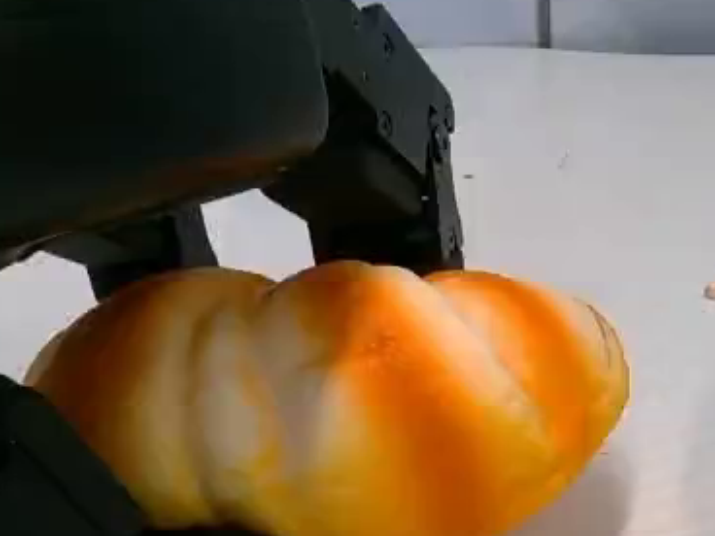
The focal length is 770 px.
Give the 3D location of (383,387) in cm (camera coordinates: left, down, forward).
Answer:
(-0.3, 1.5, 9.3)

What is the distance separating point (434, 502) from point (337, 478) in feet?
0.045

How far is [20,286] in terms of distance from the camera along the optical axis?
255 mm

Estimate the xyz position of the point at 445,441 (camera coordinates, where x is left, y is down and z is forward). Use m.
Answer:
(-0.011, 0.022, 0.096)

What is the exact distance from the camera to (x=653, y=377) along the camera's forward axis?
6.59 inches

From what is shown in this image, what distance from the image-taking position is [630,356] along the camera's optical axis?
6.89 inches

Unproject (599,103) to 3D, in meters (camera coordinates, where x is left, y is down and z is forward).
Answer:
(-0.106, -0.071, 0.346)

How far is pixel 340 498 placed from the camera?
92 mm

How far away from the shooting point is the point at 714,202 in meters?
0.241

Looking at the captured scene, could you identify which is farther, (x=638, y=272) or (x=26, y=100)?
(x=638, y=272)

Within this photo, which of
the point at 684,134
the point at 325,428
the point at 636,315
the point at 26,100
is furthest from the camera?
the point at 684,134

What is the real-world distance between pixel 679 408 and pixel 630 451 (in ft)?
0.058

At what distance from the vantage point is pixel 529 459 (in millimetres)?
101

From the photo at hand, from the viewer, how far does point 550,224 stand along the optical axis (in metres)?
0.242

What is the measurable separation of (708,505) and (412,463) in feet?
0.228

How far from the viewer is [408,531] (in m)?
0.095

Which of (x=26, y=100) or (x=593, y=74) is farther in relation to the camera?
(x=593, y=74)

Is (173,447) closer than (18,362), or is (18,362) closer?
(173,447)

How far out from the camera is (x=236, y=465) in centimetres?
9.1

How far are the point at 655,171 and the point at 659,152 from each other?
1.8 cm

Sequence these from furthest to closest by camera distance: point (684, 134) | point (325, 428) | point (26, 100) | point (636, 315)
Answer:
point (684, 134), point (636, 315), point (325, 428), point (26, 100)

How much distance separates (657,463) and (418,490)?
0.230 ft

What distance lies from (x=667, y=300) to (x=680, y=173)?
0.086 metres
